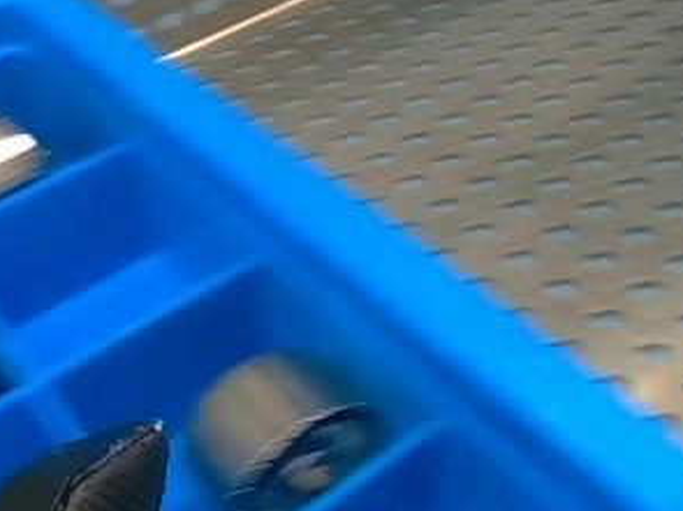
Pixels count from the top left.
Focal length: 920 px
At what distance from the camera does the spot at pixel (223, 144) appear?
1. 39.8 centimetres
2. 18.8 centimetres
2.
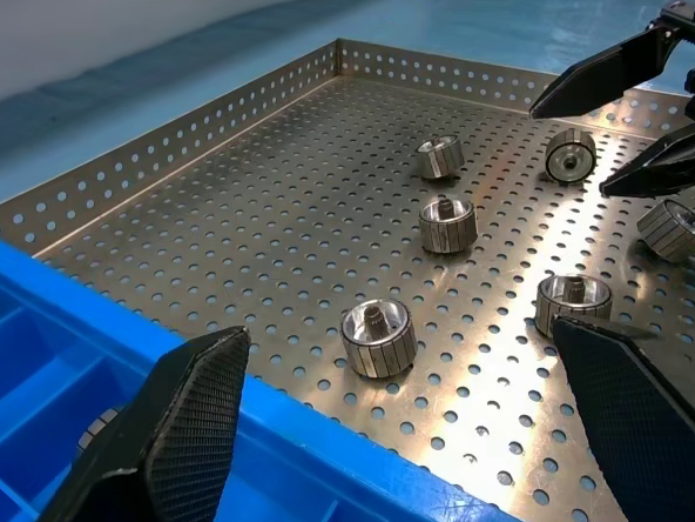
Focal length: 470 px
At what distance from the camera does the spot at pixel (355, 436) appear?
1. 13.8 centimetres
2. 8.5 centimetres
1.
